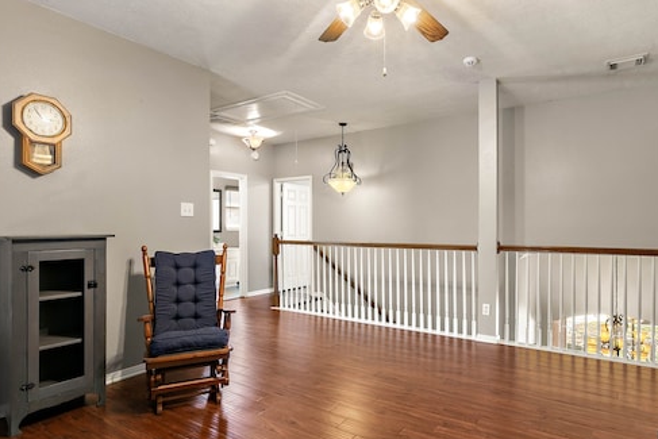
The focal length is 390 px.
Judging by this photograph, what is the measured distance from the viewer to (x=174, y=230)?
3.54 meters

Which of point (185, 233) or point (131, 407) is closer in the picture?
point (131, 407)

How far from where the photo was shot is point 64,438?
7.63 ft

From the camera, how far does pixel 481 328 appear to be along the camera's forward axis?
3.96m

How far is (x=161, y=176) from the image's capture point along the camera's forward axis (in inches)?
135

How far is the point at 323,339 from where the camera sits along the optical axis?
4125 mm

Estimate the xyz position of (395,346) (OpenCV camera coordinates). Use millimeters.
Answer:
(664, 1255, 3827)

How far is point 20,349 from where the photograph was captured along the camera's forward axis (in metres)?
2.39

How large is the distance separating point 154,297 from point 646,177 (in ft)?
16.3

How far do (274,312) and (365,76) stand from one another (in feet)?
10.9

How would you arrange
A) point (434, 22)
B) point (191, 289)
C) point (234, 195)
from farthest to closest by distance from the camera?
point (234, 195) → point (191, 289) → point (434, 22)

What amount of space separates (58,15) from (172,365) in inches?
97.8

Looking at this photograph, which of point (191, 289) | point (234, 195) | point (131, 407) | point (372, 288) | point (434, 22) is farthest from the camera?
point (234, 195)

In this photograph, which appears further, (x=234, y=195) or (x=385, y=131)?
(x=234, y=195)

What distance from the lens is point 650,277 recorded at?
410cm

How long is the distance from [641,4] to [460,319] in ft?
13.5

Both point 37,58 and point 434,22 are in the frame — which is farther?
point 37,58

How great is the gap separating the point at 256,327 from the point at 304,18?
3.35 meters

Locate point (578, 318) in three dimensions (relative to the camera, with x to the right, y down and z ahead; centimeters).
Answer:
(357, 141, 530)

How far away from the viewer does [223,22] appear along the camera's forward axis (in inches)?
114

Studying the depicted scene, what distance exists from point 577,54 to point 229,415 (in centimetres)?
393

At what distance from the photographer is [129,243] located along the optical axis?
10.6 ft

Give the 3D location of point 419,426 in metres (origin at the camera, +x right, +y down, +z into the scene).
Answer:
(0.54, 1.21, 2.26)
